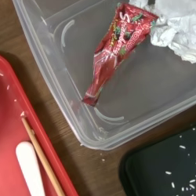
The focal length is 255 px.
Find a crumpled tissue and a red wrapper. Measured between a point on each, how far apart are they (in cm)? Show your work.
Crumpled tissue: pixel (191, 12), depth ≈ 27.4 cm
Red wrapper: pixel (117, 45), depth ≈ 31.5 cm
Offset in the image plane ≈ 8.4 cm
Depth offset = 31.5 - 27.4 = 4.1 cm
Total distance = √(offset in the image plane² + depth offset²) = √(8.4² + 4.1²) = 9.3 cm
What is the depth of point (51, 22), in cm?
33.5
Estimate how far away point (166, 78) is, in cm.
32.5
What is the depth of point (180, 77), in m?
0.324
